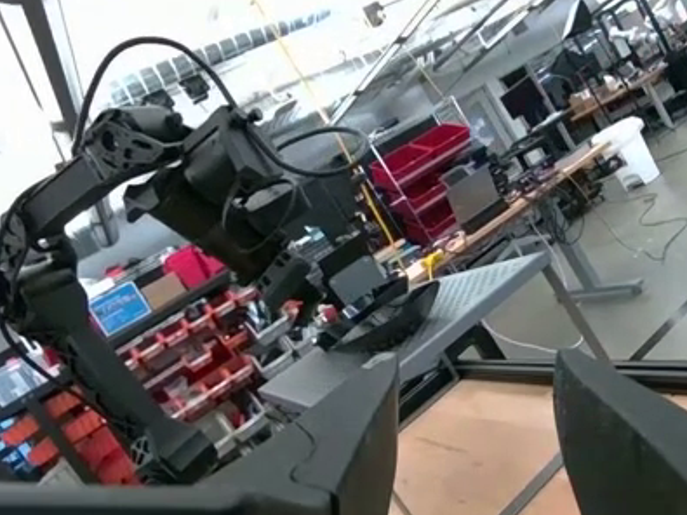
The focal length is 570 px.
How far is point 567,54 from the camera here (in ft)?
15.469

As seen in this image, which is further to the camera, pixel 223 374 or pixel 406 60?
pixel 406 60

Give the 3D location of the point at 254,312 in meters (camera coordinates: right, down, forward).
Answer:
(-0.349, 0.225, 2.338)

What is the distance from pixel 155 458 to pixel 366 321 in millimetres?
313

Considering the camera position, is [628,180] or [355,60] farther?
[355,60]

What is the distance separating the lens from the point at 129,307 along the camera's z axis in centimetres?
225.4

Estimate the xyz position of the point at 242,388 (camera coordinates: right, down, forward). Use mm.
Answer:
(-397, 531, 2317)

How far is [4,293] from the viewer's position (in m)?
0.650

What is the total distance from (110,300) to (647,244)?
301.6 cm

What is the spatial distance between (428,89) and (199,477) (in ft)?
15.018

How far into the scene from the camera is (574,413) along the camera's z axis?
0.087 m

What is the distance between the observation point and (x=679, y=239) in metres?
3.145

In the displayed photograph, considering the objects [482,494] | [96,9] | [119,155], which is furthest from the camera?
[96,9]

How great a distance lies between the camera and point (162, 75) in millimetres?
3894

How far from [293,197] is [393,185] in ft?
13.571

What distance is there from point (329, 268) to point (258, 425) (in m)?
0.701

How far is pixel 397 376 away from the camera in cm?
9.3

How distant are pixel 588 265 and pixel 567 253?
15.4 centimetres

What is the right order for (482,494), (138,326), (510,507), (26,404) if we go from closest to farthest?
(510,507) < (482,494) < (138,326) < (26,404)

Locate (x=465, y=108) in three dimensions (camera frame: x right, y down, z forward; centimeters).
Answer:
(106.1, -128.1, 481.0)

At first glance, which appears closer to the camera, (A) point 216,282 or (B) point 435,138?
(A) point 216,282

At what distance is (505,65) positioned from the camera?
188.91 inches

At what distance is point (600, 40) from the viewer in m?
4.662
